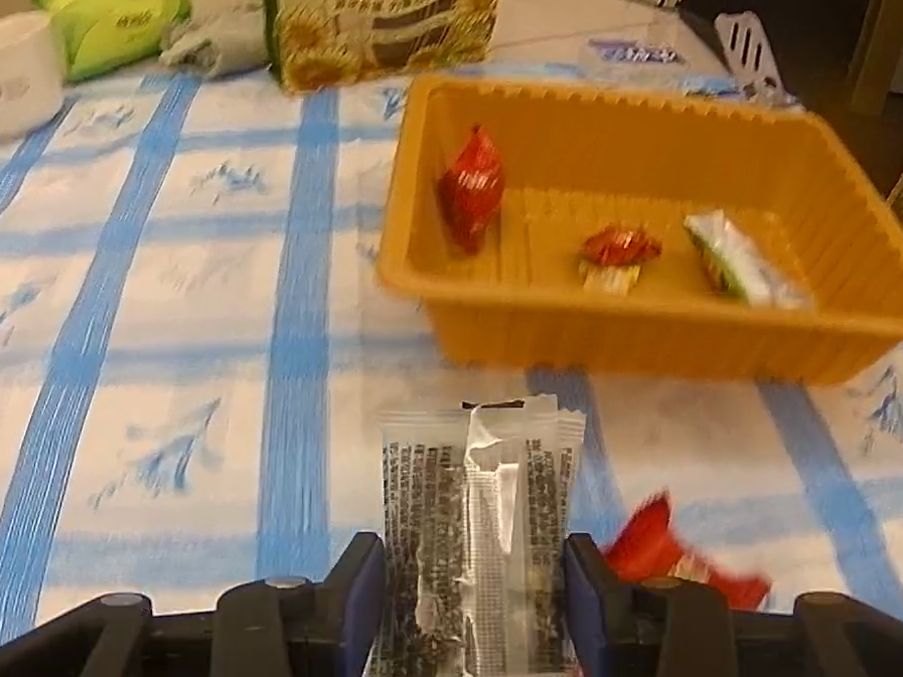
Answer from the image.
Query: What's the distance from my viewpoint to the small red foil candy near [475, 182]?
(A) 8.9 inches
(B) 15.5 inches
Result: (B)
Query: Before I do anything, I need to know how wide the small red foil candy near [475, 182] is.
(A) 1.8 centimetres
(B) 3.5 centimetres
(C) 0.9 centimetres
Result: (B)
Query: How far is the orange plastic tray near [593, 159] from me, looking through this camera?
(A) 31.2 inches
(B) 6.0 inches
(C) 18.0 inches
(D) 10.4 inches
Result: (C)
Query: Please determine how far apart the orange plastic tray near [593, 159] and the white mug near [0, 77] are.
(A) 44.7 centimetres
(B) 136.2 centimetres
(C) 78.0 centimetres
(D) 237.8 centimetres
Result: (A)
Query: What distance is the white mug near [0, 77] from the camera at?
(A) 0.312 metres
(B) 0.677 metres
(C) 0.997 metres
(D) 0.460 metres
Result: (D)
